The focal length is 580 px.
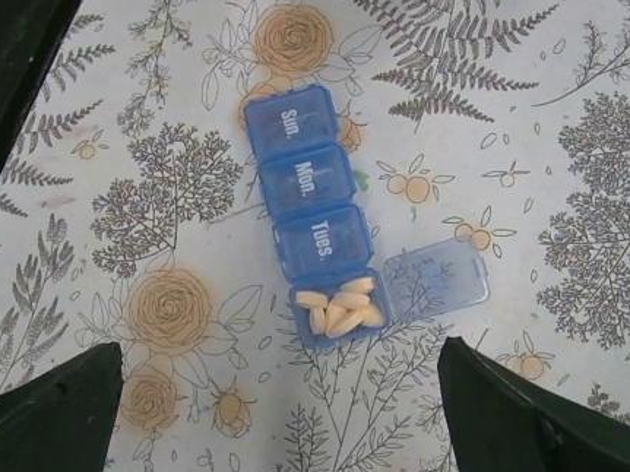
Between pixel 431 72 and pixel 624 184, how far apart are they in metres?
0.103

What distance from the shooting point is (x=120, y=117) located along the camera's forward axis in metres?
0.286

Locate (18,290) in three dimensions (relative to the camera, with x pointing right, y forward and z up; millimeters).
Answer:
(-142, 266, -26)

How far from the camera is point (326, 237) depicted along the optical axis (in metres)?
0.244

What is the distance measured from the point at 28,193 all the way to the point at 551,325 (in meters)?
0.254

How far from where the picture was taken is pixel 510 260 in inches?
10.37

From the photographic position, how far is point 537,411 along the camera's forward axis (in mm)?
97

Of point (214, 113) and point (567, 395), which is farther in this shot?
point (214, 113)

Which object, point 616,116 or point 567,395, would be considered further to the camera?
point 616,116

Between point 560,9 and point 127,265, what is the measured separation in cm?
24.3

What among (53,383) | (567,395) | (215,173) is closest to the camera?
(53,383)

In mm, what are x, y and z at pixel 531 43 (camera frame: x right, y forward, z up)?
(104, 290, 92)

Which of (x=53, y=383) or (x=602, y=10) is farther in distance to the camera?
(x=602, y=10)

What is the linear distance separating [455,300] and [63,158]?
0.652 ft

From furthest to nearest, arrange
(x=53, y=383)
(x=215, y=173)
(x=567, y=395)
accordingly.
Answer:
(x=215, y=173)
(x=567, y=395)
(x=53, y=383)

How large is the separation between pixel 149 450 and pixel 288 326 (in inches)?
3.29

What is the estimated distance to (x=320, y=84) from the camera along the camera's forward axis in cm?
28.7

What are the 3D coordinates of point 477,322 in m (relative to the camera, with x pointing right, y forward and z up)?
(0.072, 0.257, -0.039)

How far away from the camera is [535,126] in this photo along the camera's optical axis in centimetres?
27.9

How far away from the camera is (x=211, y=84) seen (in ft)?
0.949

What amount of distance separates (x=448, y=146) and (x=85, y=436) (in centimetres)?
21.3

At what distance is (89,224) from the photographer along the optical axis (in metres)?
0.273

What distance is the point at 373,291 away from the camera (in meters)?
0.245
